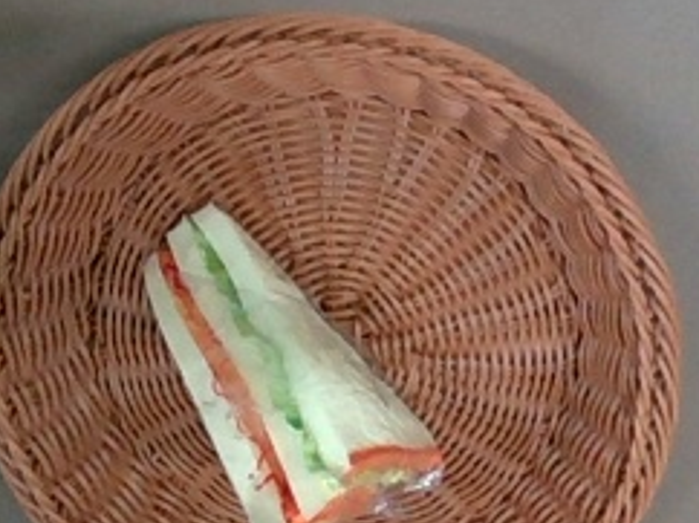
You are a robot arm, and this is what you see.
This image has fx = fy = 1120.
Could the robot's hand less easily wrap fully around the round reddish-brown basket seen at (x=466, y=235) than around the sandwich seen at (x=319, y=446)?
yes
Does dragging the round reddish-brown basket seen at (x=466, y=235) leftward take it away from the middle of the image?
no
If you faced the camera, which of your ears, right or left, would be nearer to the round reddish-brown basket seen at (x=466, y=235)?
left
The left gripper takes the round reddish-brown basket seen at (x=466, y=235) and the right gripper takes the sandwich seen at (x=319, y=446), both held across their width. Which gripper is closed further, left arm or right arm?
right arm
